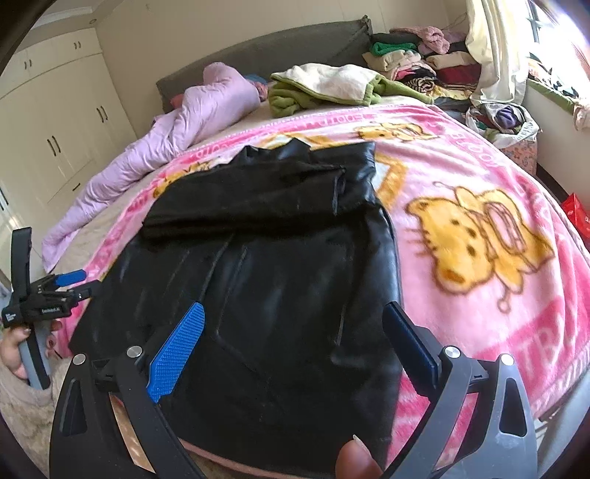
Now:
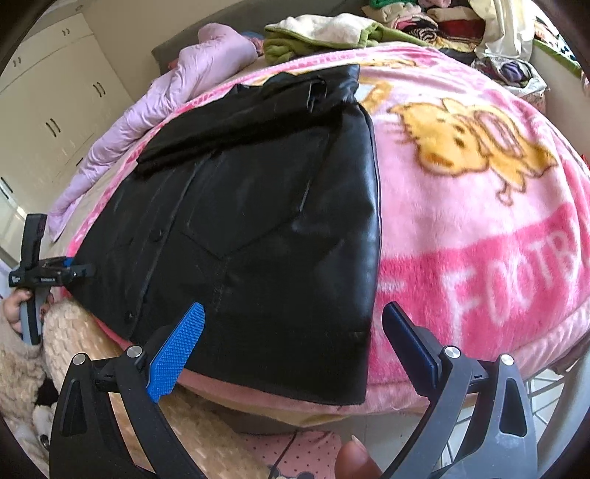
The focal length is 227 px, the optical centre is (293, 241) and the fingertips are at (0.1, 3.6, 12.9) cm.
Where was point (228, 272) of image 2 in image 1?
[269, 390]
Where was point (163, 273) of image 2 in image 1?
[195, 375]
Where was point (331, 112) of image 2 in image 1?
[353, 212]
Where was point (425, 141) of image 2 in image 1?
[442, 254]
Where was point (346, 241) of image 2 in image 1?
[377, 375]
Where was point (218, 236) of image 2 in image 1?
[254, 353]
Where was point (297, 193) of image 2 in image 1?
[332, 322]
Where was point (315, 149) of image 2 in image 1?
[342, 263]
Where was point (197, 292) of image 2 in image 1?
[239, 402]
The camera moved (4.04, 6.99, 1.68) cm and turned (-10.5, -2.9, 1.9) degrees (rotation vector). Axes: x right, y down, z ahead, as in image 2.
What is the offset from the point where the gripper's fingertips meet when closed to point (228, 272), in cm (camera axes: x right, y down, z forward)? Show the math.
Match in image 1: (269, 390)
Lens distortion: too large to triangulate
Depth ≈ 16.3 cm
Right of the camera ≈ -4.9 cm
Down from the camera ≈ 2.2 cm
From the fingertips = (right, down, depth) − fingertips = (-4.9, 2.2, 16.3) − (0.1, 3.6, 12.9) = (-5.0, -1.4, 3.4) cm
Between the fingers? no
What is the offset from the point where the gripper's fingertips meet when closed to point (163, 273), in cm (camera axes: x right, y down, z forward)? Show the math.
Match in image 1: (195, 375)
Lens distortion: significant, but it mostly cancels in the depth
Corrected for the turn = (195, 375) rotated by (10.5, 2.9, -1.9) degrees = (219, 325)
Shift in x = 219 − 163 = 56 px
Pixels from centre = 219 − 293 = -74 px
Depth = (focal length × move right − pixels from centre × move ahead) ÷ shift = (227 × 4.04 − (-74) × 1.68) ÷ 56 = (917.08 − (-124.32)) ÷ 56 = 1041.4 ÷ 56 = 18.6 cm
Right of the camera ≈ -12.2 cm
Down from the camera ≈ 2.9 cm
From the fingertips = (right, down, depth) − fingertips = (-12.2, 2.9, 18.6) − (0.1, 3.6, 12.9) = (-12.3, -0.7, 5.7) cm
Between the fingers? no
